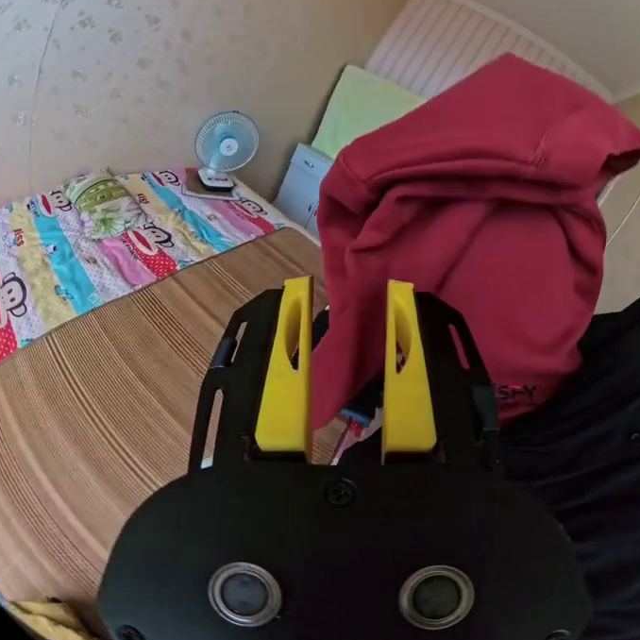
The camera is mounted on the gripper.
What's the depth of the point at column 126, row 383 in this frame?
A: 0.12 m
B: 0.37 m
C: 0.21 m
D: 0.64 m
D
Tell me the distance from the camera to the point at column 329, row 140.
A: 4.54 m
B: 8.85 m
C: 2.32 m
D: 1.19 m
C
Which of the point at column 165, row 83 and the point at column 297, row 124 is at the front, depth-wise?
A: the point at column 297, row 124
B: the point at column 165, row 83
B
